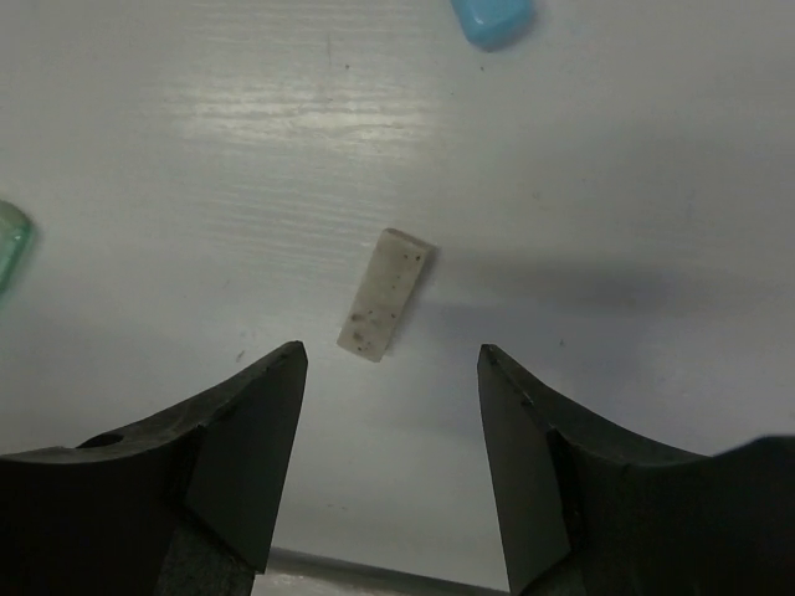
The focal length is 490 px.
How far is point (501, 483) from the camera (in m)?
0.113
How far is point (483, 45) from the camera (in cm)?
17.2
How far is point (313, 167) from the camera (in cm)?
19.8
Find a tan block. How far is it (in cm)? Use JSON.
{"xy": [386, 294], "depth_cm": 20.4}
